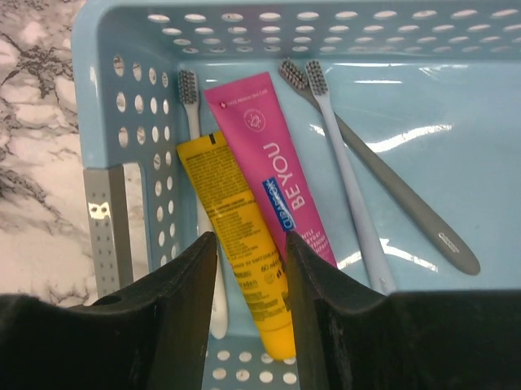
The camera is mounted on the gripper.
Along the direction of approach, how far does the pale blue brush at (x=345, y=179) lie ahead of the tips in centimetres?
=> The remaining forward travel before the fingers are even with the pale blue brush at (x=345, y=179) is 5.6cm.
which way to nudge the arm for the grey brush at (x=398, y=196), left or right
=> Relative to the gripper, the grey brush at (x=398, y=196) is on the right.
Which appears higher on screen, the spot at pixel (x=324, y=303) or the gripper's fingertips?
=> In the photo, the gripper's fingertips appear higher than the spot at pixel (x=324, y=303).
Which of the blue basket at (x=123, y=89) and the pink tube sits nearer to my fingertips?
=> Of the blue basket and the pink tube, the fingers are closer to the pink tube.
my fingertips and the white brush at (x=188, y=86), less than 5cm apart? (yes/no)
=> No
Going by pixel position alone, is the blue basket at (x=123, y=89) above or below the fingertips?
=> In the 2D image, the blue basket at (x=123, y=89) is above the fingertips.
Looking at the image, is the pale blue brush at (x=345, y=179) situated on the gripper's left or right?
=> Relative to my fingers, the pale blue brush at (x=345, y=179) is on my right.
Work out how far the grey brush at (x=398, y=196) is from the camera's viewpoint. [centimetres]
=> The grey brush at (x=398, y=196) appears at a camera distance of 19.9cm.
